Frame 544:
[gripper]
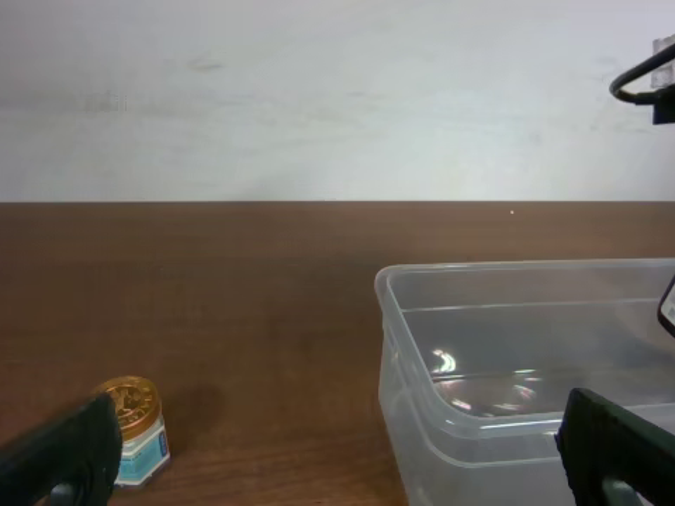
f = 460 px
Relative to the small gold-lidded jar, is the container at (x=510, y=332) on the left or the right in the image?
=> Right.
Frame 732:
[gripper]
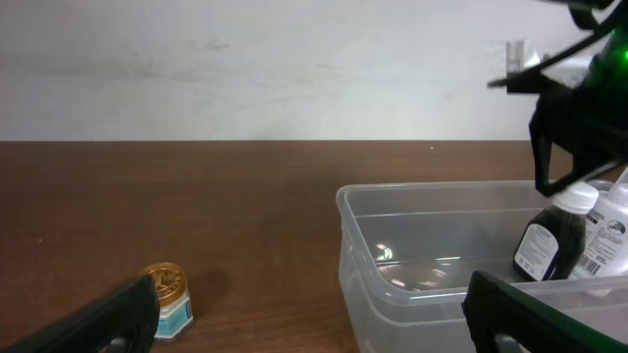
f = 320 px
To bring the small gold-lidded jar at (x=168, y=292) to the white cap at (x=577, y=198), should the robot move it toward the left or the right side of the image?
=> Right.
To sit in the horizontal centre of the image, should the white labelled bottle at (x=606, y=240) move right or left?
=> Left.
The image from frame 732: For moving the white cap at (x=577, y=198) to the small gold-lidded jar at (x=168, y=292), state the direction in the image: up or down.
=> Down.
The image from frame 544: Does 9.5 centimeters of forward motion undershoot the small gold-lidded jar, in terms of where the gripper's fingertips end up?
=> Yes.
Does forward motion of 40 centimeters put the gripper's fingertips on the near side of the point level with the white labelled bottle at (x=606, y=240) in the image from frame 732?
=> No.
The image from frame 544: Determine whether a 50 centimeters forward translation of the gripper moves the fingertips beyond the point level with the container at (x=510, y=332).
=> Yes.
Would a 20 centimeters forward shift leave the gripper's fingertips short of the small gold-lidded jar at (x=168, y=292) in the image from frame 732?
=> No.
